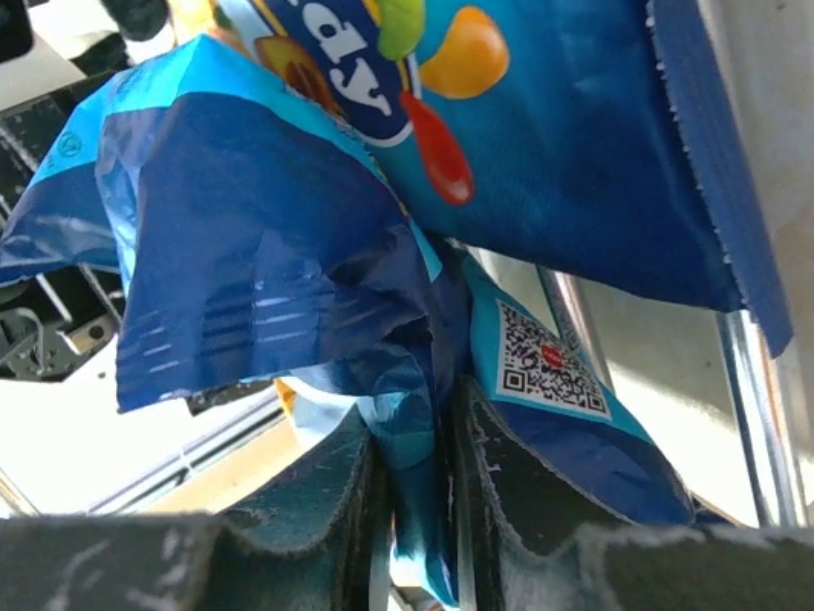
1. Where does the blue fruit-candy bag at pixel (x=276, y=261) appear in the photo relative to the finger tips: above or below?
above
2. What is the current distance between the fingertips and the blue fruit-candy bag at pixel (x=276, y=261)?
2.3 inches
